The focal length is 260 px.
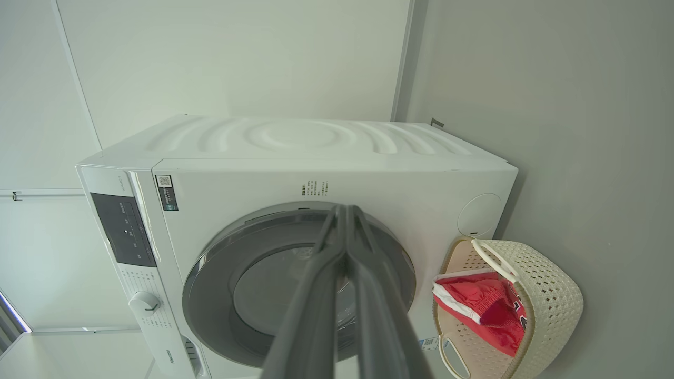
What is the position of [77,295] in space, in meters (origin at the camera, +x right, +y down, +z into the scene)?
(-1.215, 0.396, 1.174)

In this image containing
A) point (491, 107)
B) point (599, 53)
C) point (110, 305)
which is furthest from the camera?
point (110, 305)

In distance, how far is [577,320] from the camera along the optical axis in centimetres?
37.0

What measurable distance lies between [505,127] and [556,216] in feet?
0.750

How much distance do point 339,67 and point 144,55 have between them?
64.0cm

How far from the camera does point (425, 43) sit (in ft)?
3.011

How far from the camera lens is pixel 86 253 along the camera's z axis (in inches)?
42.92

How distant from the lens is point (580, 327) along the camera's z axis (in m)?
0.393

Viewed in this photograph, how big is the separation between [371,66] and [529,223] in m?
0.724

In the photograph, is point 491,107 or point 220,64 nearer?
point 491,107

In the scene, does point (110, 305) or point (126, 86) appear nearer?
point (126, 86)

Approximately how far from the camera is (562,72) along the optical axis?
42.7cm

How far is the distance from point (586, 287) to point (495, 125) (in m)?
0.375

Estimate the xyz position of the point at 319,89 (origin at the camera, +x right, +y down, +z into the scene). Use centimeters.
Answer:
(-5.9, -43.5, 92.1)

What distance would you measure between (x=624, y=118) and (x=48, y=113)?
1.497 m

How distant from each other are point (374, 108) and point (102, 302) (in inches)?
59.84

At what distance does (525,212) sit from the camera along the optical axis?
50.6 cm

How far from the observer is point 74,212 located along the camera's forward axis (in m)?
1.006

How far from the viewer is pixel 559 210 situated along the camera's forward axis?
0.435m

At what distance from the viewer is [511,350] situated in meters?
0.411

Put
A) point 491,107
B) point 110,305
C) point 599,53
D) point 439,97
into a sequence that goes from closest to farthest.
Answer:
point 599,53
point 491,107
point 439,97
point 110,305

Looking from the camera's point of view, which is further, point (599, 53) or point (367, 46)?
point (367, 46)

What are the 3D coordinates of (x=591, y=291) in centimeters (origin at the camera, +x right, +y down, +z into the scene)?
(39.1, 12.3, 38.0)
